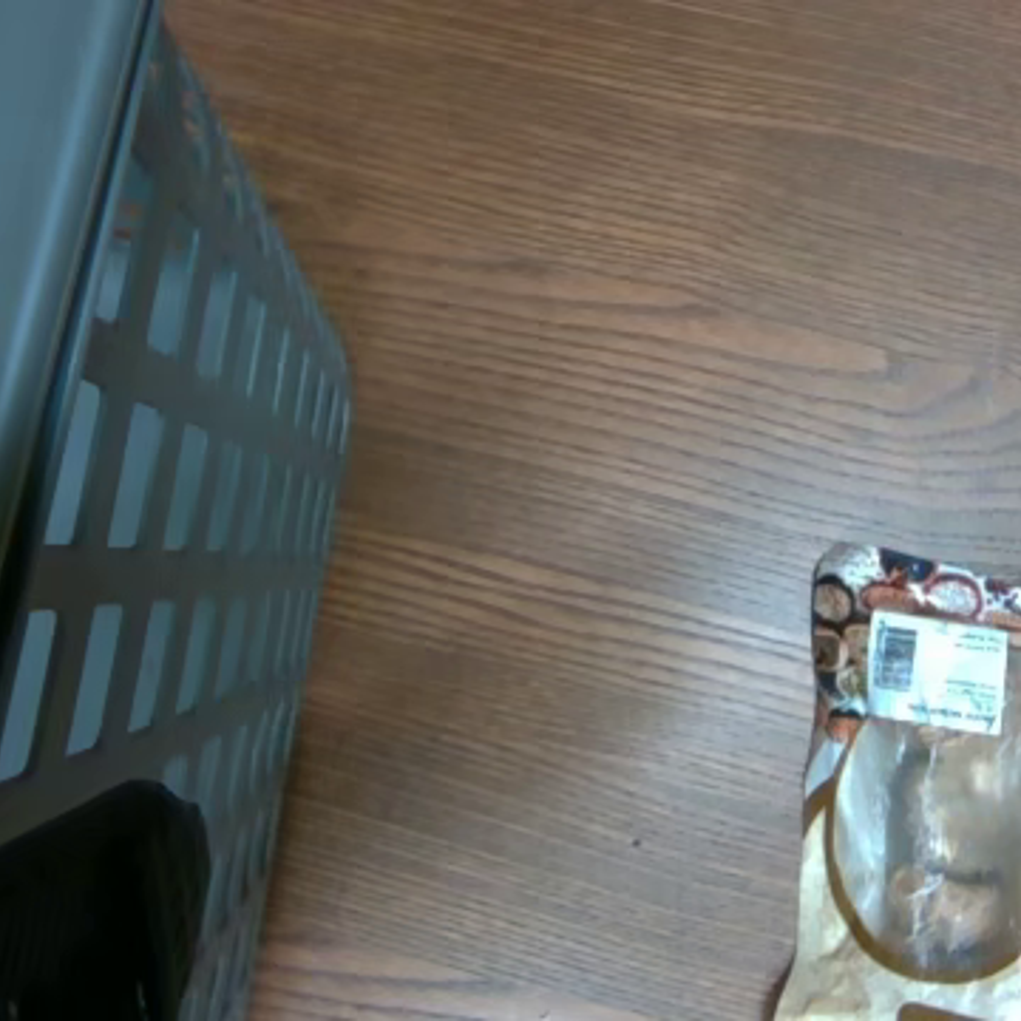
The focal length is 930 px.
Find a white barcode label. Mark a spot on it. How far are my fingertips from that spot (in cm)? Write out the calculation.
Where the fingertips would meet: at (624, 840), depth ~ 9.5 cm
White barcode label: at (934, 656), depth ~ 34.0 cm
Ahead = object depth - fingertip depth = 34.0 - 9.5 = 24.5 cm
Right of the fingertips ~ 11.2 cm
Down from the fingertips ~ 1.9 cm
Distance = sqrt(ahead**2 + right**2 + down**2) = sqrt(24.5**2 + 11.2**2 + 1.9**2) = 27.0 cm
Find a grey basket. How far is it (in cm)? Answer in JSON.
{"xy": [35, 364], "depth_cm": 10.5}
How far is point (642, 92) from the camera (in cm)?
39.2
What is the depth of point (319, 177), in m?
0.387
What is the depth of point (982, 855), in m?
0.334
